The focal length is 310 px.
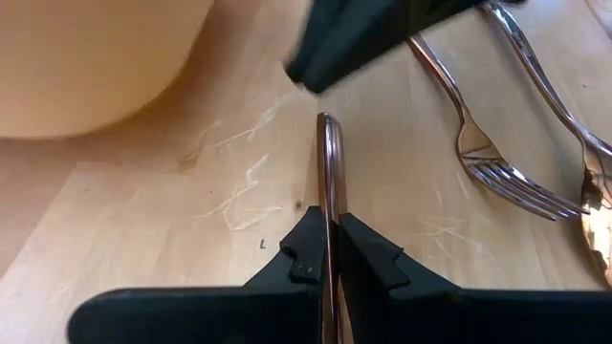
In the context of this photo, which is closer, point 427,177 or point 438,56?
point 427,177

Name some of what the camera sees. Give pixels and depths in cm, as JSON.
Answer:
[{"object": "slim rose-gold utensil", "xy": [330, 192], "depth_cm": 10.5}]

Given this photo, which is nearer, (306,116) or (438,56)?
(306,116)

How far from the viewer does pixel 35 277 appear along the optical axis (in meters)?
0.086

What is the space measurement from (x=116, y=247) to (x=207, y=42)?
0.304 ft

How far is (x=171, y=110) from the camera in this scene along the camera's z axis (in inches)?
4.65

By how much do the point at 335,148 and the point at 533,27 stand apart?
0.143m

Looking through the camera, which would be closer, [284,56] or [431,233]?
[431,233]

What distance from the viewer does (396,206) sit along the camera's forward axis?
4.10 inches

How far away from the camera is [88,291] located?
0.283 ft

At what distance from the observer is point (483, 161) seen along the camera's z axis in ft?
0.378

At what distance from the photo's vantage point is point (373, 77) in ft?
0.442

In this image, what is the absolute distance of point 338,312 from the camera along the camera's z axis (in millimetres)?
89

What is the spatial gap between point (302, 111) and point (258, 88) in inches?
0.83

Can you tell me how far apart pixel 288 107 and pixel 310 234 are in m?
0.057

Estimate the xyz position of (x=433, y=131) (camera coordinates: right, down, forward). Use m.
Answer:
(0.049, -0.017, 0.122)

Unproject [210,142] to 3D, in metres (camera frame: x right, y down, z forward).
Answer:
(-0.035, -0.012, 0.111)

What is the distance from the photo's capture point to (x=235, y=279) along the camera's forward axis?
0.093 m
